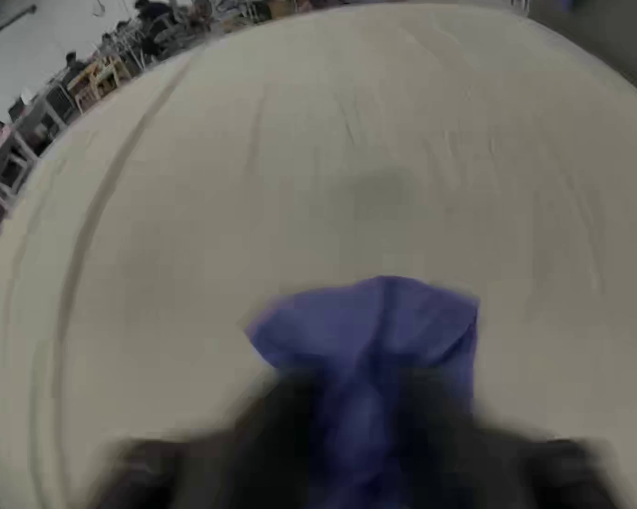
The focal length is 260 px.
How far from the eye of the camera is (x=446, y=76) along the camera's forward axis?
0.737 ft

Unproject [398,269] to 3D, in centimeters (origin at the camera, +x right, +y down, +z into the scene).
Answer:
(4.3, 0.8, 13.9)

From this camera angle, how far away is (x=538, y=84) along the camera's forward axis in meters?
0.202

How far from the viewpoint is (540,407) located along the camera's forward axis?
0.286ft

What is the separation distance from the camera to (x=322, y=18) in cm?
43.9

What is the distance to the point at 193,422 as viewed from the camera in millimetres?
123

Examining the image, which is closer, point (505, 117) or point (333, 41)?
point (505, 117)

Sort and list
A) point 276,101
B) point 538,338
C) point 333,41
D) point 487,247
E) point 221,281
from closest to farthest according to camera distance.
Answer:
point 538,338 → point 487,247 → point 221,281 → point 276,101 → point 333,41

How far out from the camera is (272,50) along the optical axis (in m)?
0.349

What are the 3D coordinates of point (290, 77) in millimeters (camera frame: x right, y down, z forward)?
(-40, -212, 273)

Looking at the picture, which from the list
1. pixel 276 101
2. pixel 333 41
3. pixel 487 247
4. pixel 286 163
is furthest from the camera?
pixel 333 41

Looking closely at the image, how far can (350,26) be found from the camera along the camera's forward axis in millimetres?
369

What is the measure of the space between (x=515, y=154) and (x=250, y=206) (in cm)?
20.6

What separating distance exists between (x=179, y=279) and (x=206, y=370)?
0.214ft

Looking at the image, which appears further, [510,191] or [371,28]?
[371,28]

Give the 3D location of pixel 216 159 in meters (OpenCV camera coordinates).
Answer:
(-0.093, -0.084, 0.218)

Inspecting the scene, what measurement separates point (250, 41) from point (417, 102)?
1.436 ft

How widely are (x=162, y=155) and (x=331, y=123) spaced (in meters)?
0.188

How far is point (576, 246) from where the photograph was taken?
0.114 m

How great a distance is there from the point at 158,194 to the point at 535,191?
1.022 ft

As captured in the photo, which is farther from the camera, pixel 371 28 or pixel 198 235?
pixel 371 28

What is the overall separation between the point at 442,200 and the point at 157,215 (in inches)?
8.79

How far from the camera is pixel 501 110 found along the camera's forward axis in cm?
18.4
